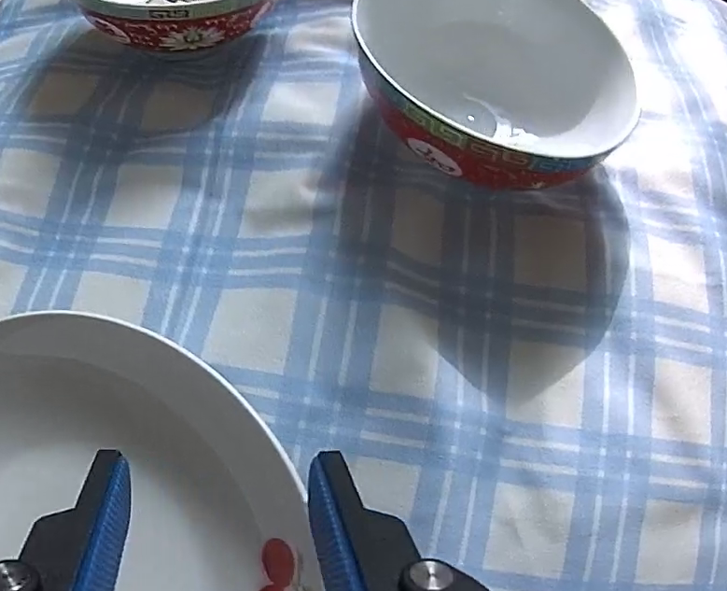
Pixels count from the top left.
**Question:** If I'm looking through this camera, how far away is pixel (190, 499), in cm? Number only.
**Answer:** 16.2

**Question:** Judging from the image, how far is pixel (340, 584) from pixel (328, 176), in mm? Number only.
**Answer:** 160

